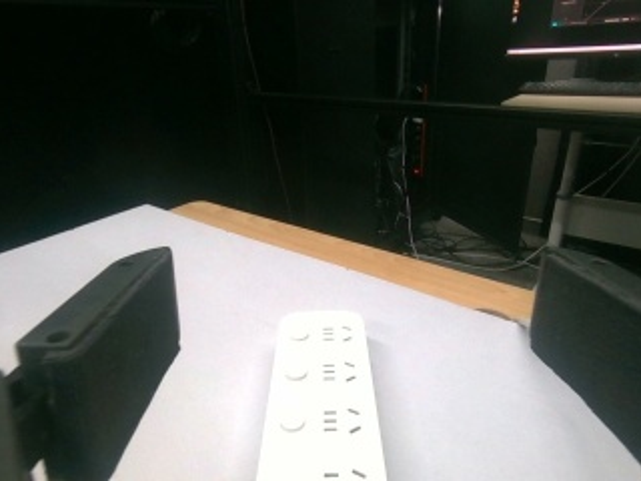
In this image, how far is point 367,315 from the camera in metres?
0.413

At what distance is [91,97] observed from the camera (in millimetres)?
1053

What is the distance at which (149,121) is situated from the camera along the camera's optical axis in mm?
1215

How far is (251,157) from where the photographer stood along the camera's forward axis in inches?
61.59

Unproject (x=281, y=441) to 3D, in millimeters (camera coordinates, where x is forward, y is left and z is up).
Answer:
(245, 22, -114)

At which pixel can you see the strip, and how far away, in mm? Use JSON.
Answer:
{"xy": [315, 411], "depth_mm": 266}

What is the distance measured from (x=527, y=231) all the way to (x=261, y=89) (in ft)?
4.563

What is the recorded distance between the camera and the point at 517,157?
5.616 feet

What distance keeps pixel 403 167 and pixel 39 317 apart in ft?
6.182

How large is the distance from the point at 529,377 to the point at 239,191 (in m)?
1.370

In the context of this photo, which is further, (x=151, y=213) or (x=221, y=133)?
(x=221, y=133)

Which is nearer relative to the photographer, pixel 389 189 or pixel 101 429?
pixel 101 429

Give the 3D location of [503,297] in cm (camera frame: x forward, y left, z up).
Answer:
(47.4, -19.7, -6.2)

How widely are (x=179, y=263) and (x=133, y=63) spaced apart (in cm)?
86.0

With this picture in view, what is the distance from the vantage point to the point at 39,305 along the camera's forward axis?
43.8 cm

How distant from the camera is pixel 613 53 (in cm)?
132.8

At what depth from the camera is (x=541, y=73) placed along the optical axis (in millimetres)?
1570
